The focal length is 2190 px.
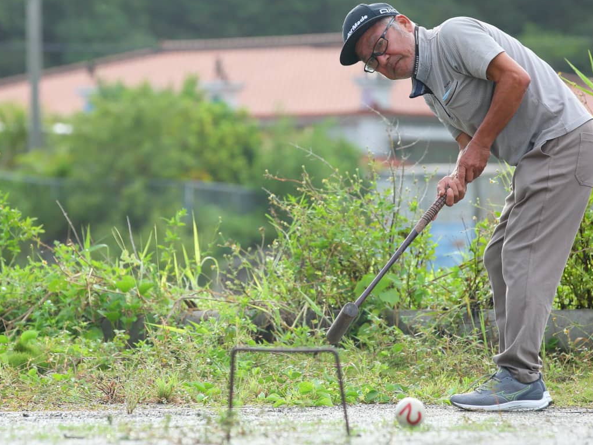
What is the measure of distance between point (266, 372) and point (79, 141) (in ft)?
149

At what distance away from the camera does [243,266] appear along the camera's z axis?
1231 centimetres

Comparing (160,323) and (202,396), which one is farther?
(160,323)

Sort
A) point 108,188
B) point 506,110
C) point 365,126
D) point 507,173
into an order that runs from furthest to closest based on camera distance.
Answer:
1. point 365,126
2. point 108,188
3. point 507,173
4. point 506,110

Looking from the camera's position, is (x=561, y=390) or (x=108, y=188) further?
(x=108, y=188)

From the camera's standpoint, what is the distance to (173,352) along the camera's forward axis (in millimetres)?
10673

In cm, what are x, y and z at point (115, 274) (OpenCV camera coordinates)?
(-100, 29, 1210)

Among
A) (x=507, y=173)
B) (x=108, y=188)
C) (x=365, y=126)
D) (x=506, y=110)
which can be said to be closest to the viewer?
(x=506, y=110)

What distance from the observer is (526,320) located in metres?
8.50

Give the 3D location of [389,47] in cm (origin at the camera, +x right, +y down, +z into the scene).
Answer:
(37, -70, 877)

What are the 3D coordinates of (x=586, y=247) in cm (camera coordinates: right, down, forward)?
(148, 13, 1115)

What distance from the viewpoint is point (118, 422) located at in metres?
7.77

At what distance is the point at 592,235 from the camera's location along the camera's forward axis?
1111cm

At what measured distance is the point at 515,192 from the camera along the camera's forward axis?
8787mm

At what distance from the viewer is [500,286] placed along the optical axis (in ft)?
30.5

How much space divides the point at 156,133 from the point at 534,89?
47.3 metres

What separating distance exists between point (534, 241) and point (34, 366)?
2635 mm

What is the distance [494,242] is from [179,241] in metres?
3.96

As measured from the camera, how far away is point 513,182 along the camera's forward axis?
892cm

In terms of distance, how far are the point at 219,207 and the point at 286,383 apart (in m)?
39.8

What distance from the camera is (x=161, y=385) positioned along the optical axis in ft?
30.6

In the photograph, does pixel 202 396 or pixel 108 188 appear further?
pixel 108 188

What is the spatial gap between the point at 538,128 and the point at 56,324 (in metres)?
3.88
